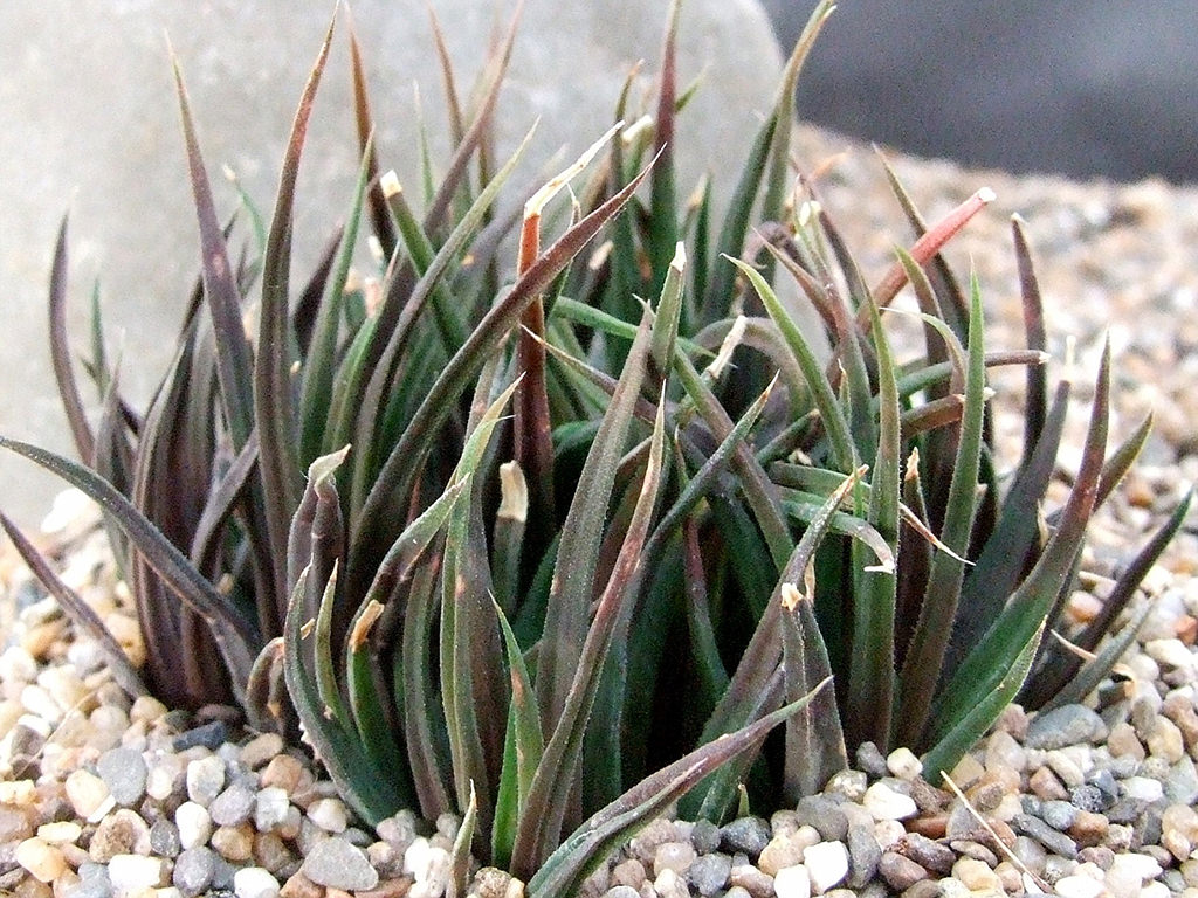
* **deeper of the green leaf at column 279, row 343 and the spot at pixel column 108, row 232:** the spot at pixel column 108, row 232
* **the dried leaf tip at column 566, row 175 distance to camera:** 18 cm
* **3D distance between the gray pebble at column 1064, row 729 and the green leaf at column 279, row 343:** 10 cm
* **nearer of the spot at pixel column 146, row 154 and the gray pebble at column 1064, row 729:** the gray pebble at column 1064, row 729
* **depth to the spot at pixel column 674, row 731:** 22 cm
